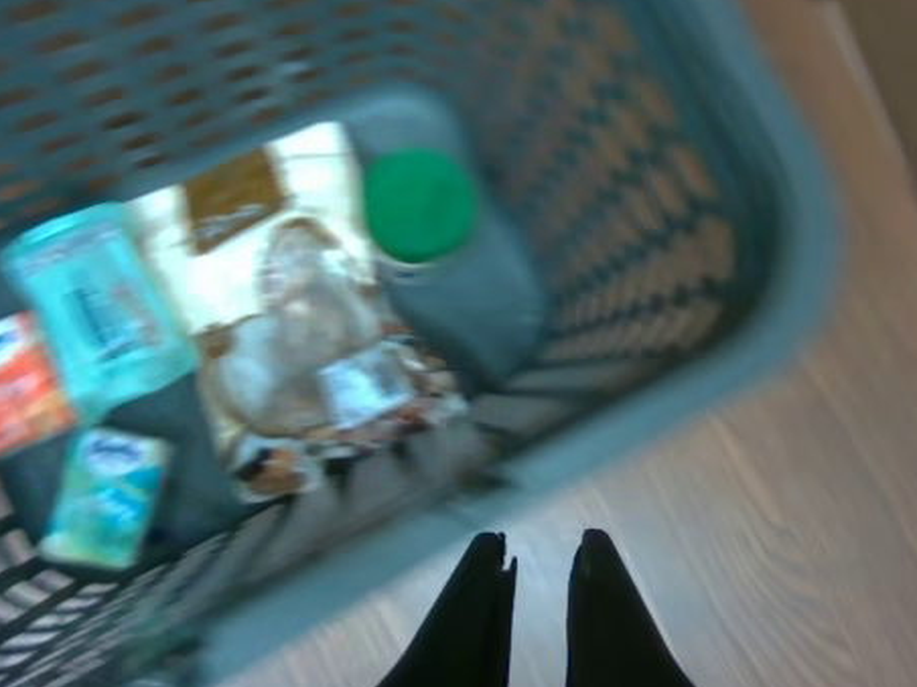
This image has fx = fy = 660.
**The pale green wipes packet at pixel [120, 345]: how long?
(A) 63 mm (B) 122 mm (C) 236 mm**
B

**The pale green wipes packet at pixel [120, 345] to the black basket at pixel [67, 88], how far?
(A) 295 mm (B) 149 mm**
B

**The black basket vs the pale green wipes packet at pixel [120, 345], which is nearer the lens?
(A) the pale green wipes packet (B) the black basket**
B

